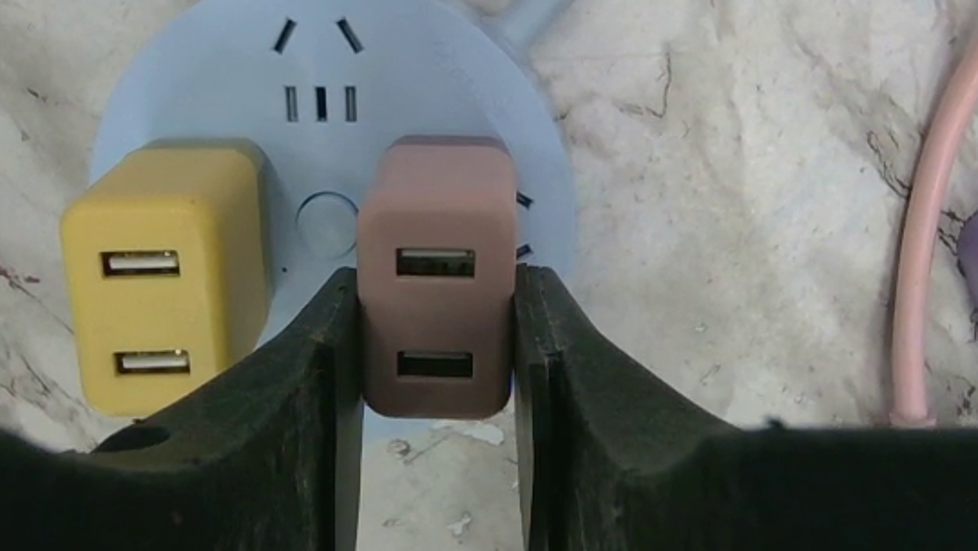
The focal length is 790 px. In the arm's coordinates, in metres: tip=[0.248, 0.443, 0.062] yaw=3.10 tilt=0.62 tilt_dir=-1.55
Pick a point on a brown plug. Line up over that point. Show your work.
Brown plug: pixel (437, 198)
Spot straight below the gripper: (446, 281)
Gap right in the image ~ 0.000 m
Gap up in the image ~ 0.022 m
Image right, in the arm's axes = (cos(yaw), sin(yaw)) = (cos(3.10), sin(3.10)) = (-0.999, 0.042)
Image up, in the arm's axes = (-sin(yaw), cos(yaw)) = (-0.042, -0.999)
Move = gap right * image right + gap up * image up = 0.000 * (-0.999, 0.042) + 0.022 * (-0.042, -0.999) = (-0.001, -0.022) m
Target = tip + move = (0.248, 0.443) + (-0.001, -0.022) = (0.247, 0.421) m
Distance to move = sqrt((-0.001)**2 + (-0.022)**2) = 0.022 m
Lined up before the move (within 0.02 m)? 0.022 >= 0.02, so no
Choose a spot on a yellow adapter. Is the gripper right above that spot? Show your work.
Yellow adapter: pixel (165, 270)
Spot straight below the gripper: (446, 281)
Gap right in the image ~ -0.046 m
Gap up in the image ~ 0.008 m
Image right, in the arm's axes = (cos(yaw), sin(yaw)) = (cos(3.10), sin(3.10)) = (-0.999, 0.042)
Image up, in the arm's axes = (-sin(yaw), cos(yaw)) = (-0.042, -0.999)
Move = gap right * image right + gap up * image up = -0.046 * (-0.999, 0.042) + 0.008 * (-0.042, -0.999) = (0.046, -0.010) m
Target = tip + move = (0.248, 0.443) + (0.046, -0.010) = (0.294, 0.433) m
Distance to move = sqrt(0.046**2 + (-0.010)**2) = 0.047 m
Lined up (within 0.02 m)? 0.047 >= 0.02, so no
